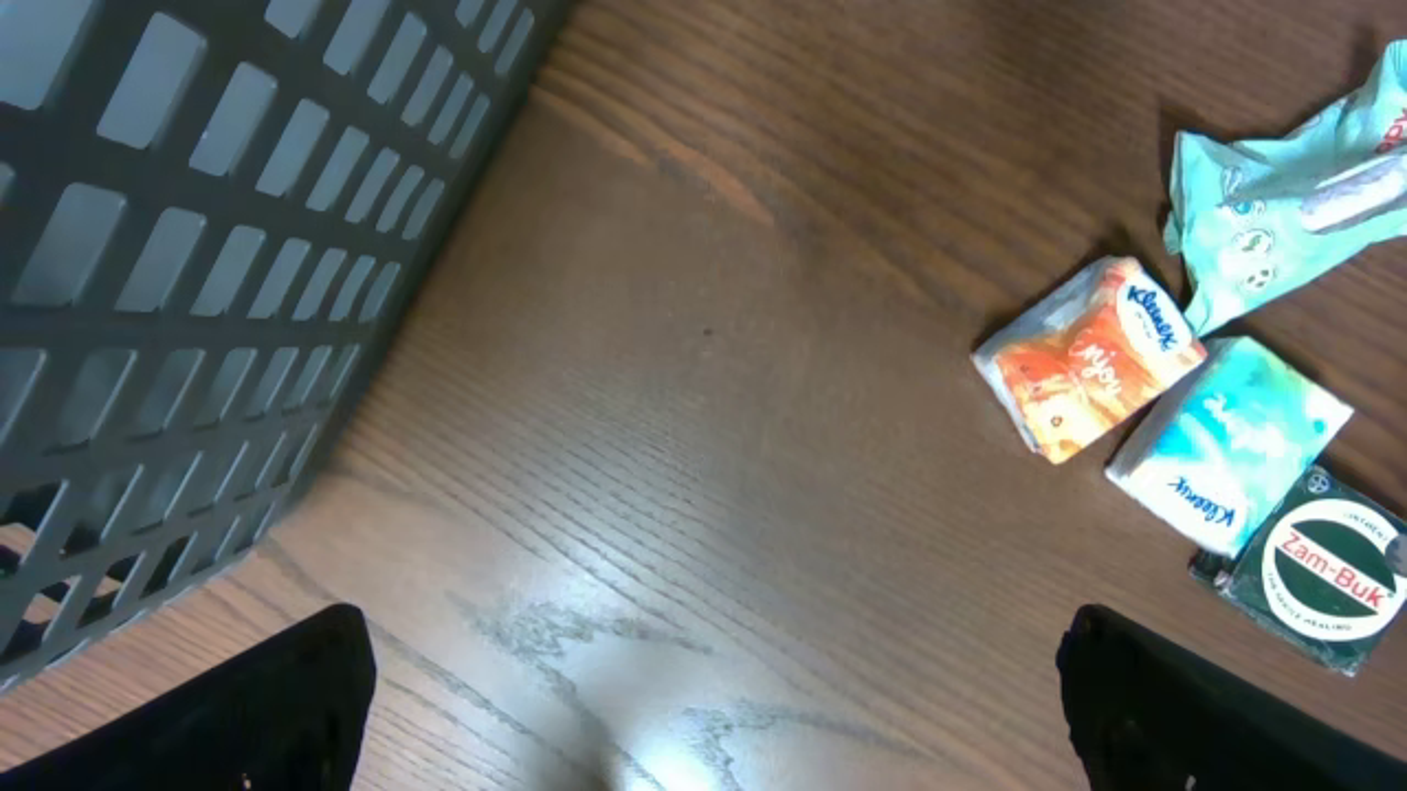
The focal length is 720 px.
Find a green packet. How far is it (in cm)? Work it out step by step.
Position in the image: (1315, 583)
Edges: (1268, 627), (1356, 492)
Size in pixels = √((1356 − 1268)² + (627 − 492)²) = 161 px
Physical size ≈ 6.2 cm
Distance = focal length × physical size ÷ size in pixels = 720 × 6.2 ÷ 161 = 27.7 cm
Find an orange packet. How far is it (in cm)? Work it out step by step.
Position in the image: (1095, 350)
Edges: (1009, 411), (1171, 297)
Size in pixels = √((1171 − 1009)² + (411 − 297)²) = 198 px
Physical size ≈ 7.5 cm
Distance = focal length × physical size ÷ size in pixels = 720 × 7.5 ÷ 198 = 27.3 cm
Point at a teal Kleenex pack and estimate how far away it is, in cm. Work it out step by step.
Position in the image: (1234, 436)
Edges: (1163, 520), (1290, 365)
Size in pixels = √((1290 − 1163)² + (520 − 365)²) = 200 px
Physical size ≈ 7.6 cm
Distance = focal length × physical size ÷ size in pixels = 720 × 7.6 ÷ 200 = 27.4 cm
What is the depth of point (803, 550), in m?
0.32
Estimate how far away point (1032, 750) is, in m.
0.31
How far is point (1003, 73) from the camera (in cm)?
30.5
